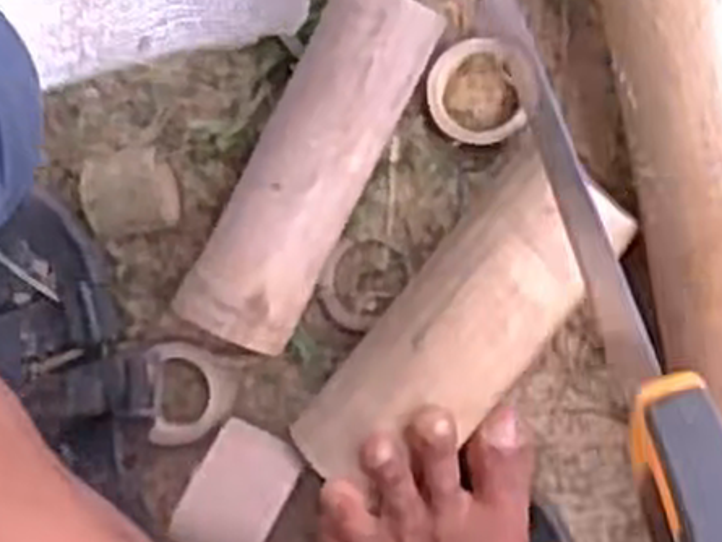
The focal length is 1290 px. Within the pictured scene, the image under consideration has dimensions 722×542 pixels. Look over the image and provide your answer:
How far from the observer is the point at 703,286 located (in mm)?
552

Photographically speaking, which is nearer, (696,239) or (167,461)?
(696,239)

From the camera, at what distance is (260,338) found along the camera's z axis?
2.048ft

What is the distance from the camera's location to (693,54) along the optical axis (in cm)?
53.7

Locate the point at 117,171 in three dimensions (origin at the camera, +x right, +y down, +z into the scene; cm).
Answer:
(-11.6, -4.8, 63.9)

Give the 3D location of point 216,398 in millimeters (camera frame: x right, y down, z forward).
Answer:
(-72, 64, 661)

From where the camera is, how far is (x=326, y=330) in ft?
2.17

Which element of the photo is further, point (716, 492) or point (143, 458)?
point (143, 458)

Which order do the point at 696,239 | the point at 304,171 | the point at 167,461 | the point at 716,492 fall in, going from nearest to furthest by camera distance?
the point at 716,492 < the point at 696,239 < the point at 304,171 < the point at 167,461

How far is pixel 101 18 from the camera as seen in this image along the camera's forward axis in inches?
17.55

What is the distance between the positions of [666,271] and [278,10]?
0.693 ft

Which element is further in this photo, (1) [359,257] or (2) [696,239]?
(1) [359,257]

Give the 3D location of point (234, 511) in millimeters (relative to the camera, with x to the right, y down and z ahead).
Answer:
(-59, 113, 615)

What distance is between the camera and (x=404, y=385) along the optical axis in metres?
0.59

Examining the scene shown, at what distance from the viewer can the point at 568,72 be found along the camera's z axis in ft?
2.08

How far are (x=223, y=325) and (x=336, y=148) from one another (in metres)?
0.10

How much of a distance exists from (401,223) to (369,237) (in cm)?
1.8

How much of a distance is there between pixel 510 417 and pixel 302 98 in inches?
7.23

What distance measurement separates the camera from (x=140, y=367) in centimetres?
64.5

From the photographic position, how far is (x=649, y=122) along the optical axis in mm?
557

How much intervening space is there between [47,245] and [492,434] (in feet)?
0.79

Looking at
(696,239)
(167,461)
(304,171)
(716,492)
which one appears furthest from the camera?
(167,461)

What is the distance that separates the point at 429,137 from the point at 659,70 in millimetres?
138
